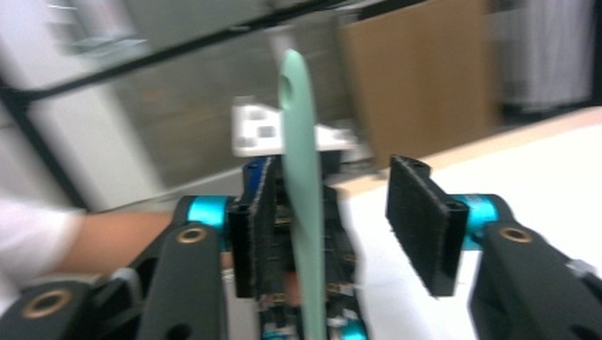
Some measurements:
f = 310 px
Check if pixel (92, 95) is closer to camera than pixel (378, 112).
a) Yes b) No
b)
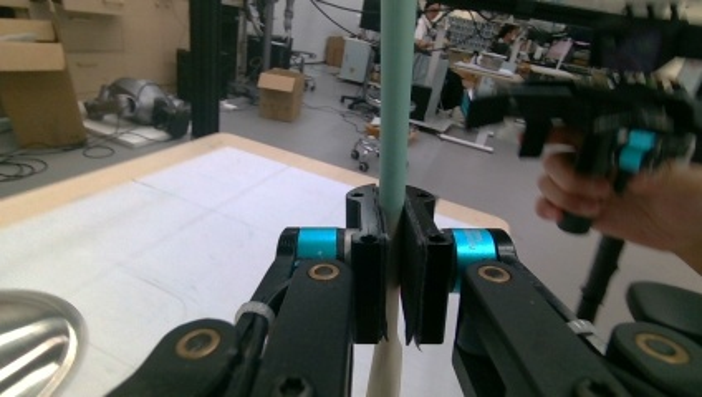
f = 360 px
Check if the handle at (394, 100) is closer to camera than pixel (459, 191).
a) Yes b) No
a)
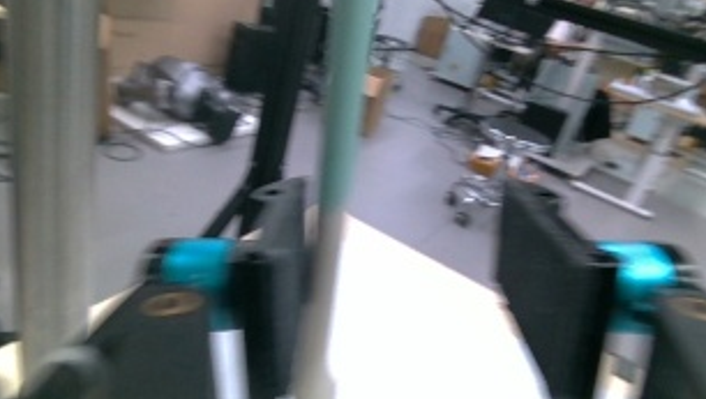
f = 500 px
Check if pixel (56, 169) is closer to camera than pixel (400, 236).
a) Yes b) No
a)
